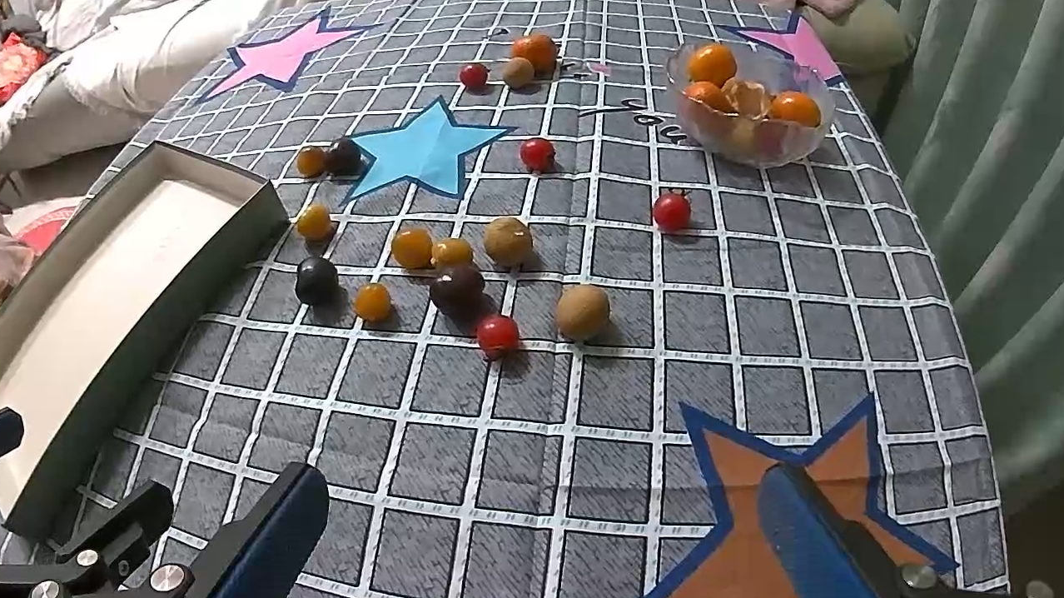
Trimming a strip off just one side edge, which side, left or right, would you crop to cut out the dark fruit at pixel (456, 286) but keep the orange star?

left

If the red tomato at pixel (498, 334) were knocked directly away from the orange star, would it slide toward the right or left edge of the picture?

left

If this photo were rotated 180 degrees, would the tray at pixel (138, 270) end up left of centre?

no

